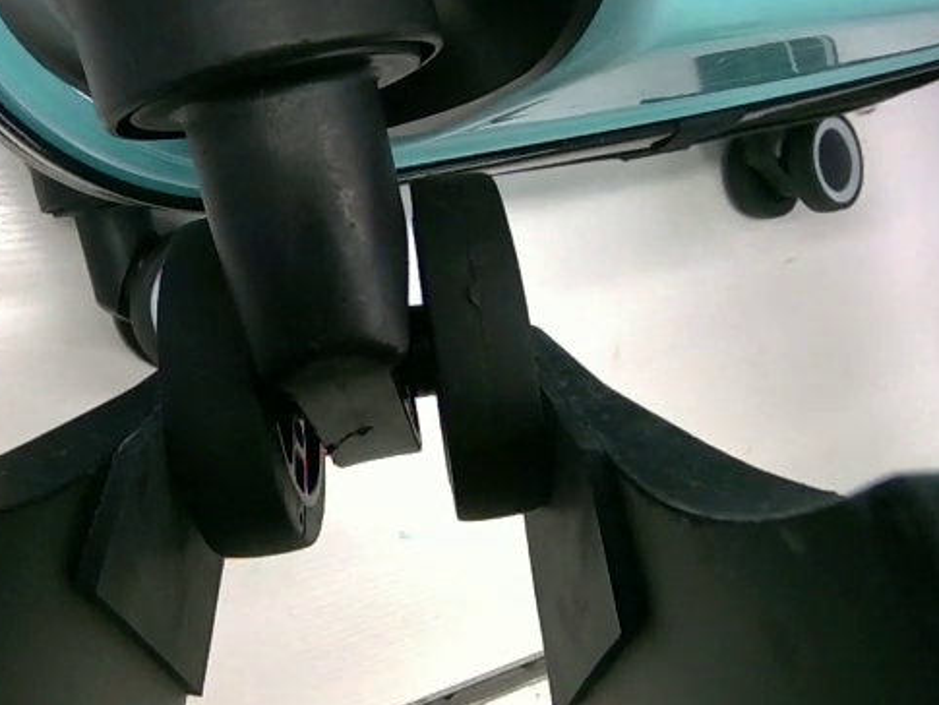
Q1. How far does the black wheel @ (492, 413) lie from the point of view of this shot (centimetres)? Round it.
A1. 10 centimeters

Q2. The black wheel @ (492, 413) length (centimetres)? Round it.
A2. 5 centimeters

